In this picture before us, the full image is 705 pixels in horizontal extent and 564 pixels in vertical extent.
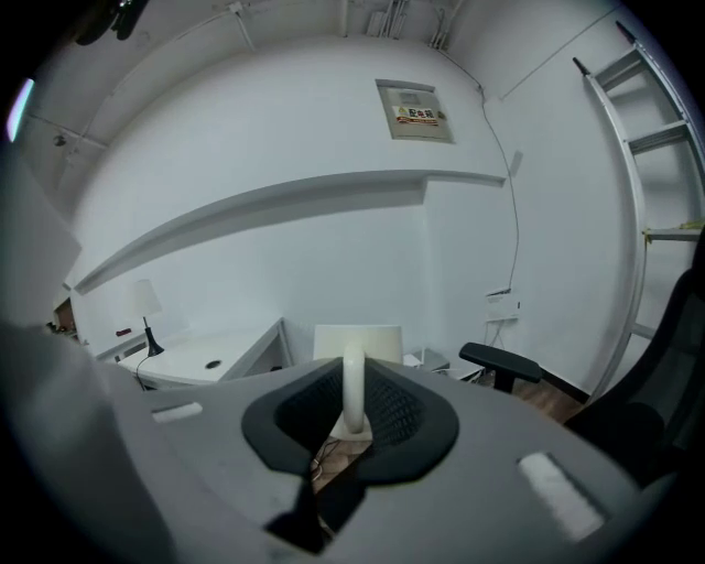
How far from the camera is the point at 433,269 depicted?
3.090 feet

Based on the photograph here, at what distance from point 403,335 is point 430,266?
0.457 m

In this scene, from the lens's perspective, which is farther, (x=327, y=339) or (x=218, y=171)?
(x=218, y=171)

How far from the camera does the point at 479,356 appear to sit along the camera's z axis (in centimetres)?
37.7

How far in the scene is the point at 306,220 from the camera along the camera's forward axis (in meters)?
0.860

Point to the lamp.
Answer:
(144, 303)

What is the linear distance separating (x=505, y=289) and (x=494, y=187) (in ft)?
2.242

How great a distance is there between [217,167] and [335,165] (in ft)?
2.223

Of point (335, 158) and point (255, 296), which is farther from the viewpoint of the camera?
point (255, 296)

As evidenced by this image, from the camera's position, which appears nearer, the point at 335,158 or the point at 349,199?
the point at 335,158

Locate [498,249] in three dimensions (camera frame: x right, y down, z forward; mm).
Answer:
(914, -191, 868)

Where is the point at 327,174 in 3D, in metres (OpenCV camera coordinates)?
(-0.139, -0.502, 0.712)

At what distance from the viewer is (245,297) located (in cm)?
88.3

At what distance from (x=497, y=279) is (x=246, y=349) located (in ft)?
4.620

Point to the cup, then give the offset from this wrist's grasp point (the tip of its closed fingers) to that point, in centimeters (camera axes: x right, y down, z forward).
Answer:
(355, 340), offset (0.6, -0.6, 1.4)

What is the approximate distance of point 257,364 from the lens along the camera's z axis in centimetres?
91.0

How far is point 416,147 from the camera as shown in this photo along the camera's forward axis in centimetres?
73.0

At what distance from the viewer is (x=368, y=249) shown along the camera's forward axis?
2.971 feet

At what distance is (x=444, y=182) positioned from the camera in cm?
83.1
